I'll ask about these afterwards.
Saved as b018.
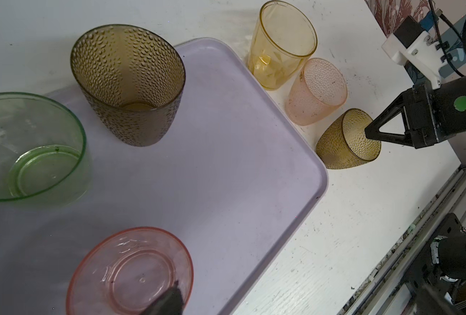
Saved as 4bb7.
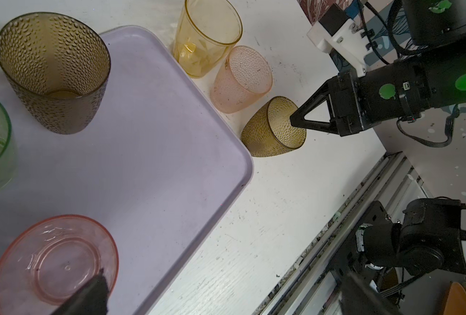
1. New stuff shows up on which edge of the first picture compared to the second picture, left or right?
Left.
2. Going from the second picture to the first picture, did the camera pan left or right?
Left.
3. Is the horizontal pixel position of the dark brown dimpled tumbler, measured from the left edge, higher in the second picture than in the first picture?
No.
